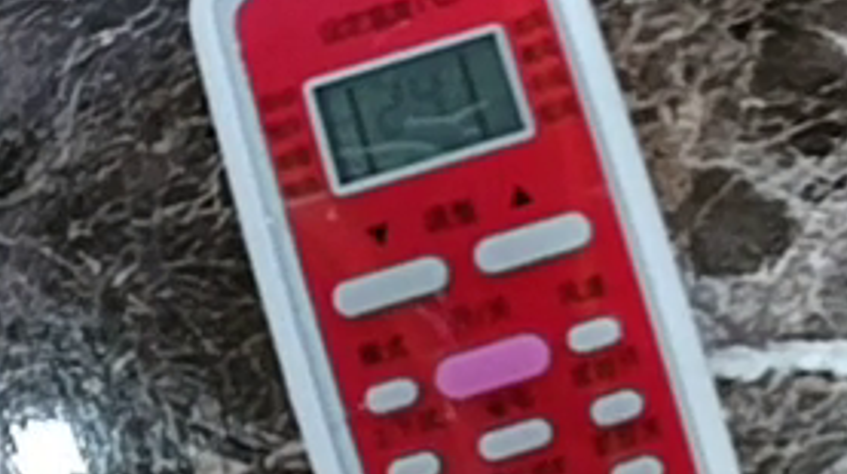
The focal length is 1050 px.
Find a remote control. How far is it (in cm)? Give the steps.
Position in the image: (503, 392)
Edge pixels: (299, 418), (685, 302)
Span in the image = √((685 - 299)² + (418 - 302)²) = 403 px
Real span ≈ 5.3 cm
Distance = focal length · real span / span in the image = 1050 · 5.3 / 403 = 13.8 cm
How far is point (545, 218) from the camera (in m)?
0.13
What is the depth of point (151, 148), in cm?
15.4
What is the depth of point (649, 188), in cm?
13.7
